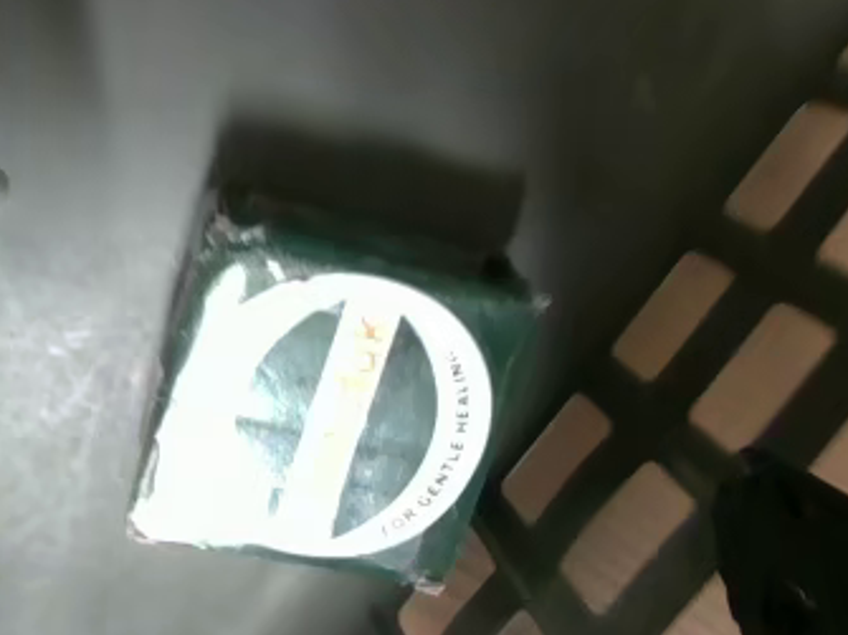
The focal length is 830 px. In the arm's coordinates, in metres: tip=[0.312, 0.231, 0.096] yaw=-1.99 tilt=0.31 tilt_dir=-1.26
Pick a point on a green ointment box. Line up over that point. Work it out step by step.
Green ointment box: at (353, 330)
Where the gripper would land: (266, 328)
Error right in the picture ≈ 0.015 m
Error up in the picture ≈ -0.001 m
Picture right, in the arm's axes = (cos(yaw), sin(yaw)) = (cos(-1.99), sin(-1.99)) = (-0.407, -0.913)
Picture up, in the arm's axes = (-sin(yaw), cos(yaw)) = (0.913, -0.407)
Move = error right × picture right + error up × picture up = 0.015 × (-0.407, -0.913) + (-0.001) × (0.913, -0.407) = (-0.007, -0.013) m
New position = tip + move = (0.312, 0.231) + (-0.007, -0.013) = (0.305, 0.218) m
Distance to move = √((-0.007)² + (-0.013)²) = 0.015 m
Lined up before the move (within 0.02 m)? 0.015 < 0.02, so yes
